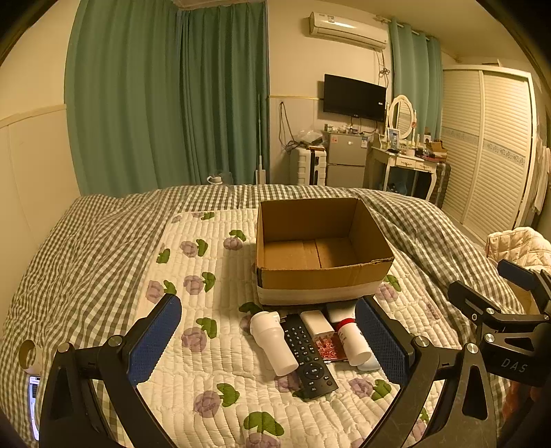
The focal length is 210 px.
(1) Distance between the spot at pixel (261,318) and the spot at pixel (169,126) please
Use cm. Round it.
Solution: Approx. 200 cm.
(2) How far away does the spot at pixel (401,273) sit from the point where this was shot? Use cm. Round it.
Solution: Approx. 38 cm.
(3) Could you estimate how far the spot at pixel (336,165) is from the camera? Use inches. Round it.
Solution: Approx. 73 in.
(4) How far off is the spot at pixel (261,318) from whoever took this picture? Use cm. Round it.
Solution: Approx. 30 cm.
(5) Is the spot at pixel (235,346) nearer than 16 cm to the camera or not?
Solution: Nope.
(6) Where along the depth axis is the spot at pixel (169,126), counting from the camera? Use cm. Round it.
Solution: Approx. 165 cm.
